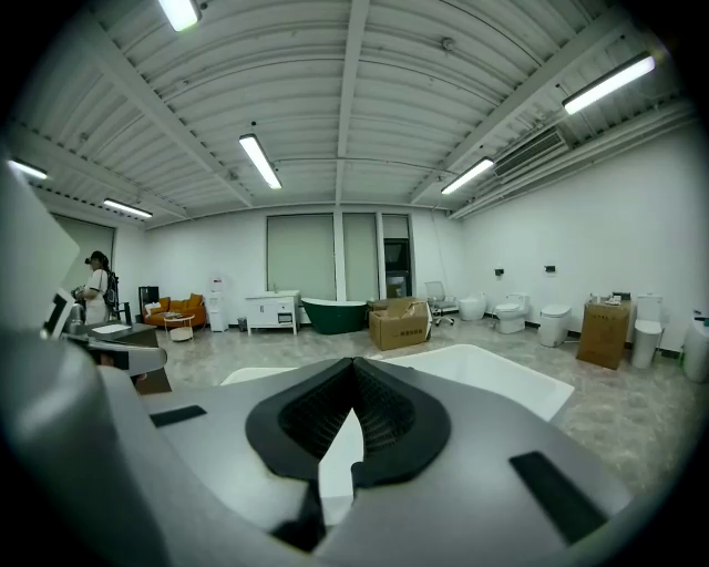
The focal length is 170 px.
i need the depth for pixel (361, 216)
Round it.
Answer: 3.8 metres
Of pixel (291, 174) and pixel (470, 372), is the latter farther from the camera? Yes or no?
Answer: No
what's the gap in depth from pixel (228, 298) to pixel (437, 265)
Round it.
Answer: 0.6 metres
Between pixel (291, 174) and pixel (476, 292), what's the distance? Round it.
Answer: 4.5 metres
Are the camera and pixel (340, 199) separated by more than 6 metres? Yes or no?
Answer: No
